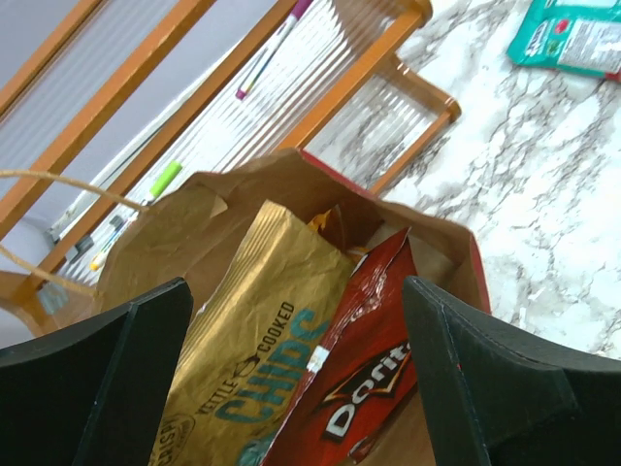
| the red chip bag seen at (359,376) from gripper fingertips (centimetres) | 14.9 |
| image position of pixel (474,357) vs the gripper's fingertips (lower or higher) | lower |
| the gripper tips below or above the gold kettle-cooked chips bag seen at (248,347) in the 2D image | above |
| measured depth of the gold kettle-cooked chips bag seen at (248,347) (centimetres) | 25.3 |
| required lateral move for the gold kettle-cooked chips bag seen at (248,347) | left |
